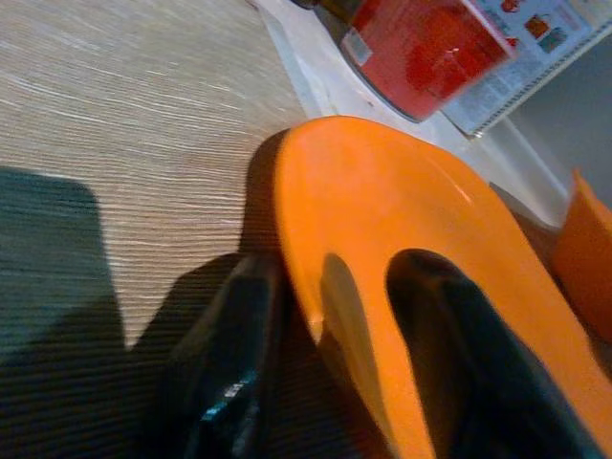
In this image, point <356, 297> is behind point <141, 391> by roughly 4.5 cm.
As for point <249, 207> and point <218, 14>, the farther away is point <218, 14>.
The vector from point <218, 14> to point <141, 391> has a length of 16.5 cm.
